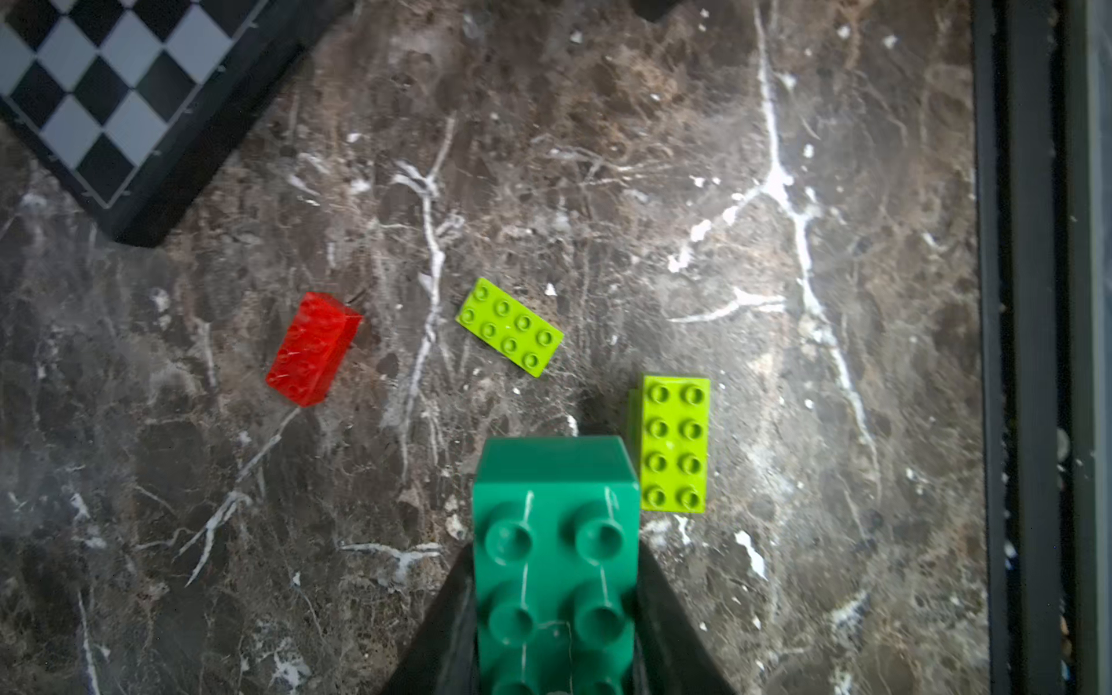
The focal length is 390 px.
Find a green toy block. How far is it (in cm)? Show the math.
Pixel: (558, 490)
Edge pixels: (474, 565), (636, 565)
Size in the image = 636 - 474 = 162 px
Physical size ≈ 3.1 cm
Distance from the camera = focal length × physical size / size in the image = 390 × 3.1 / 162 = 7.5 cm
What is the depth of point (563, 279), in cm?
25.4
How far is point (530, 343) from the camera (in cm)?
24.7
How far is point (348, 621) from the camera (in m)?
0.275
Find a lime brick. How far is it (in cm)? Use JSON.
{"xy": [669, 403], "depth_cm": 19.5}
